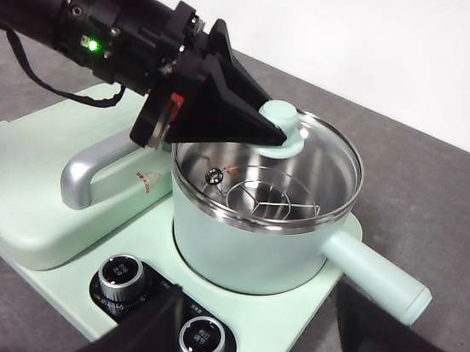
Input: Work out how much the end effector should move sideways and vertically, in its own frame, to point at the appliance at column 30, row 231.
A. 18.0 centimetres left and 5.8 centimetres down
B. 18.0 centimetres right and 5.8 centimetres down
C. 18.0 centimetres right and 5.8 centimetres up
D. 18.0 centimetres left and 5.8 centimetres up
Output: A. 18.0 centimetres left and 5.8 centimetres down
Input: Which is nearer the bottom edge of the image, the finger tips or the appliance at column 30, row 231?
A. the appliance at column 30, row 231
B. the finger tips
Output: B. the finger tips
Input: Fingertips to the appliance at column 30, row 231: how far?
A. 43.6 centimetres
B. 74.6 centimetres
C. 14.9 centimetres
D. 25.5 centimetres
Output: D. 25.5 centimetres
